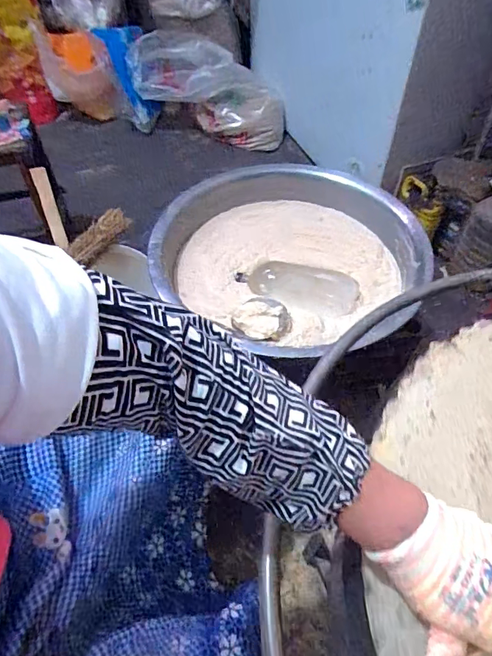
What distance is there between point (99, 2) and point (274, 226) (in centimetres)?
173.7

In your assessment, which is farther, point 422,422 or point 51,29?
point 51,29

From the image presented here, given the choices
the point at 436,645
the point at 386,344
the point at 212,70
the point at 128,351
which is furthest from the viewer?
the point at 212,70

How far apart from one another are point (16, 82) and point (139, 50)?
0.655 m

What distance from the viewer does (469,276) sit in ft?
2.029

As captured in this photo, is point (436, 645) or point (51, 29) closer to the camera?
point (436, 645)

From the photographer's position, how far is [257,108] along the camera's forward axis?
1736mm

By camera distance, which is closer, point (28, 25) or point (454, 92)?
point (454, 92)

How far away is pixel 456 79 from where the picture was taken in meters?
1.131

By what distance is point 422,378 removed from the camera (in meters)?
0.496

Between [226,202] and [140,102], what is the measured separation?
1054 mm

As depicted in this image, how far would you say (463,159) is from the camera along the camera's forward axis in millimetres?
1274

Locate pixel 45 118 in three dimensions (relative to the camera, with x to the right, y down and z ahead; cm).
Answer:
(-93.0, -97.3, 202.3)

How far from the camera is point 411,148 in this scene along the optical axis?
1279 millimetres

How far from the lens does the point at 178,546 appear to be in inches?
22.73

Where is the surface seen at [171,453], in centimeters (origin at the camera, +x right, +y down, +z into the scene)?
(-9.1, 15.2, 53.8)

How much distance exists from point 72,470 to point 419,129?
124.9cm

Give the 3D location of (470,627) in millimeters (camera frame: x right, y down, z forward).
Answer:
(156, 207, 310)

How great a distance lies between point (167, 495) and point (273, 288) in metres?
0.456

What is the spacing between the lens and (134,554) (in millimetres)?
523

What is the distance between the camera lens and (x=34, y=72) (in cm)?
189.8

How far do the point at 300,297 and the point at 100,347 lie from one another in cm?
66.1

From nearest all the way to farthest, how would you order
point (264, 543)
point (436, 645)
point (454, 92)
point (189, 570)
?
point (436, 645), point (264, 543), point (189, 570), point (454, 92)
